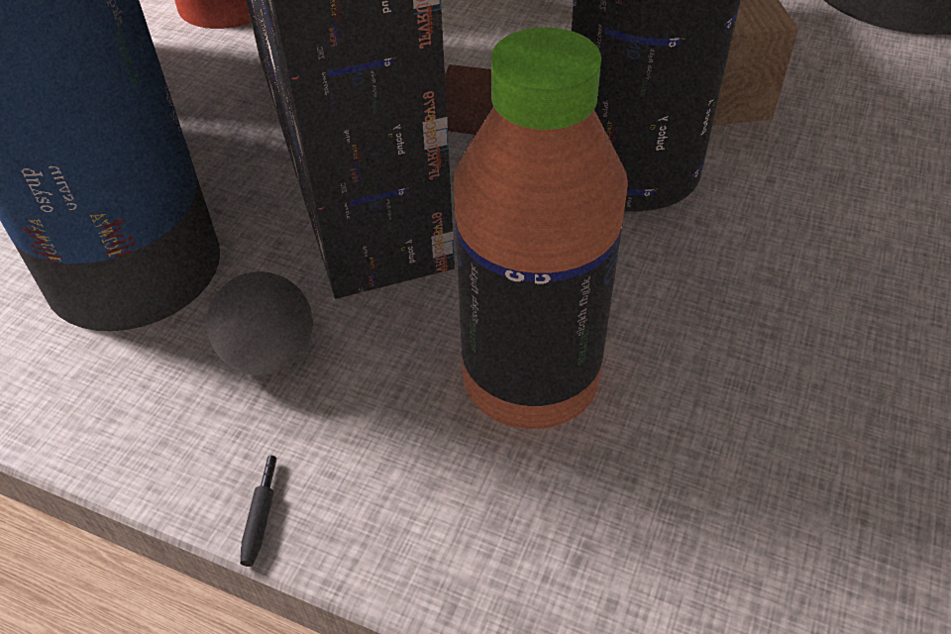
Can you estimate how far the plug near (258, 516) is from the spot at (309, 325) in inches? 2.9
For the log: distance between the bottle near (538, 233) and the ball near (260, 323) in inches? 4.7
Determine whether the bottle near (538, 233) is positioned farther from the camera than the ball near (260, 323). no
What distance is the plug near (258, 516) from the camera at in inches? 11.9
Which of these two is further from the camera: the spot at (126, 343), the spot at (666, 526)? spot at (126, 343)
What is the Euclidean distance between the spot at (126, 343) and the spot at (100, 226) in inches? 2.3
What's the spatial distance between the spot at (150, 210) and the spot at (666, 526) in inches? 8.7
